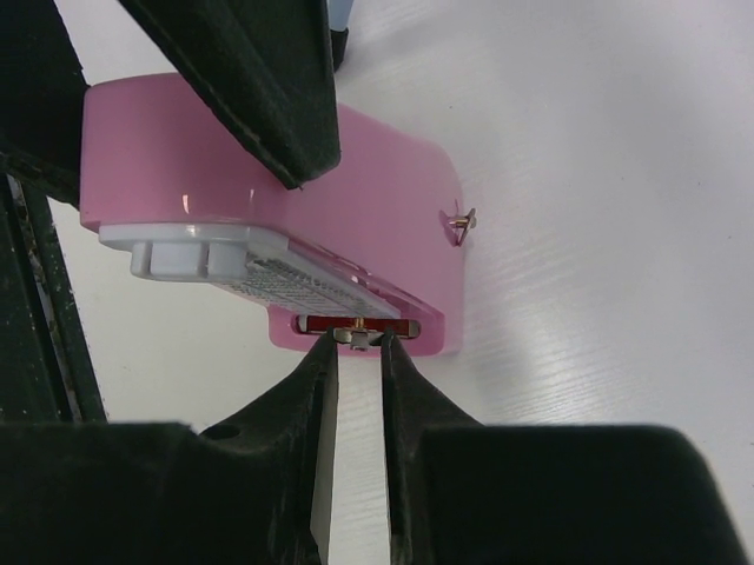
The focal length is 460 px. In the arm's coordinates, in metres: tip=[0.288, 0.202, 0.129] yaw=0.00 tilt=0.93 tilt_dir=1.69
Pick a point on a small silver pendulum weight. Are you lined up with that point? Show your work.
Small silver pendulum weight: at (356, 336)
Going straight down, the gripper lands at: (404, 329)
Offset right in the image ~ -0.010 m
Offset up in the image ~ 0.001 m
Image right, in the arm's axes = (cos(yaw), sin(yaw)) = (cos(0.00), sin(0.00)) = (1.000, 0.000)
Image up, in the arm's axes = (-sin(yaw), cos(yaw)) = (0.000, 1.000)
Move = offset right * image right + offset up * image up = -0.010 * (1.000, 0.000) + 0.001 * (0.000, 1.000) = (-0.010, 0.001) m
Target = tip + move = (0.288, 0.202) + (-0.010, 0.001) = (0.278, 0.203) m
Distance to move = sqrt((-0.010)**2 + 0.001**2) = 0.010 m
Lined up (within 0.02 m)? 0.010 < 0.02, so yes
